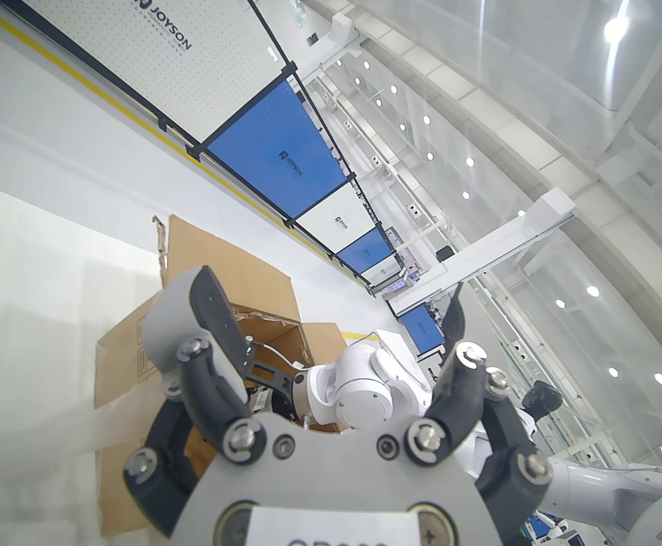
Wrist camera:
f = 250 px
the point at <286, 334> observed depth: 0.55 m
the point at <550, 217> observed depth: 3.95 m
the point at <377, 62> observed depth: 6.03 m
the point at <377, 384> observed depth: 0.31 m
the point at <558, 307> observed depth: 5.24 m
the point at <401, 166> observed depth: 6.67 m
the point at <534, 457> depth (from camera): 0.06 m
